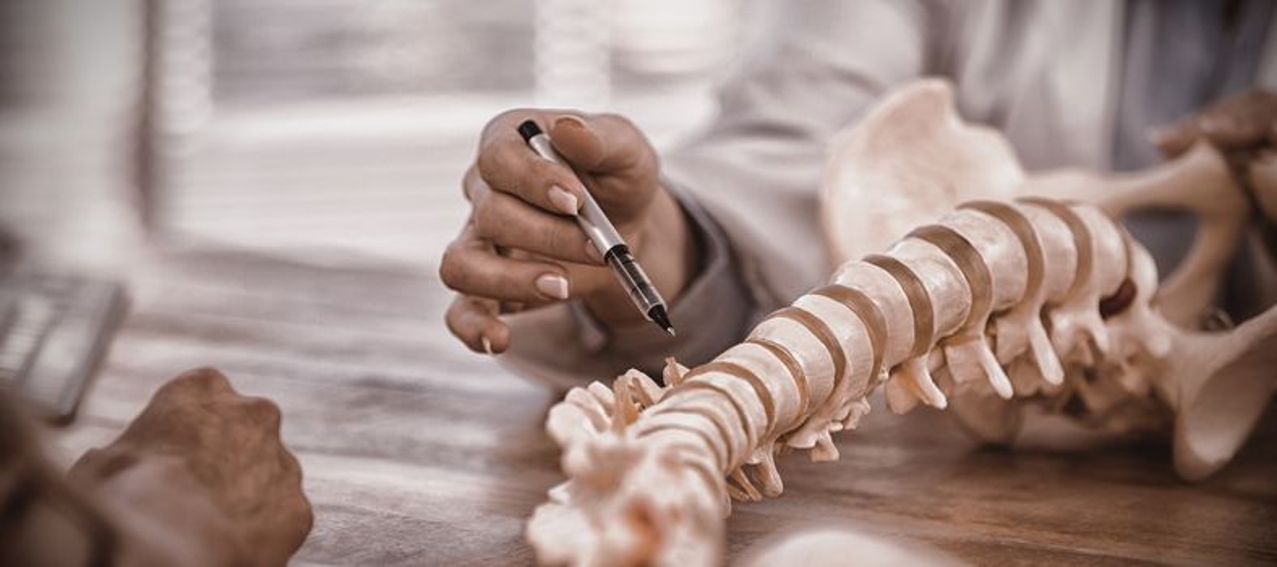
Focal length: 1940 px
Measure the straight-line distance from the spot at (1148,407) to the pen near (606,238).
31 centimetres.

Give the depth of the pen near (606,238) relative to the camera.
97 centimetres.

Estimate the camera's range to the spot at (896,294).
88 centimetres.

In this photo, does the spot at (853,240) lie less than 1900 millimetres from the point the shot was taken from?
Yes.

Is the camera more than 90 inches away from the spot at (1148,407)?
No.

